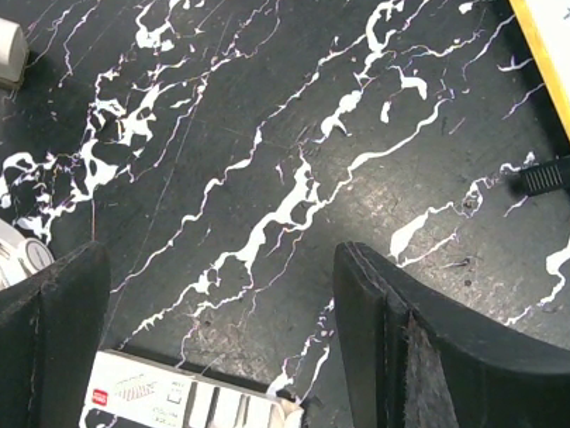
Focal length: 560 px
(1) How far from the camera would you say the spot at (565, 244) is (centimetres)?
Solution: 27.2 cm
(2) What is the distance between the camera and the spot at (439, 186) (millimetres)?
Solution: 283 mm
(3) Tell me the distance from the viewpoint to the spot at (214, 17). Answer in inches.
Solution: 12.1 in
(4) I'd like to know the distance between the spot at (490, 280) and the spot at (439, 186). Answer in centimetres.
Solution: 5.2 cm
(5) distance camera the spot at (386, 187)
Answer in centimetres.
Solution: 28.7 cm
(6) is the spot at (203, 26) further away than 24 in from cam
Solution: No
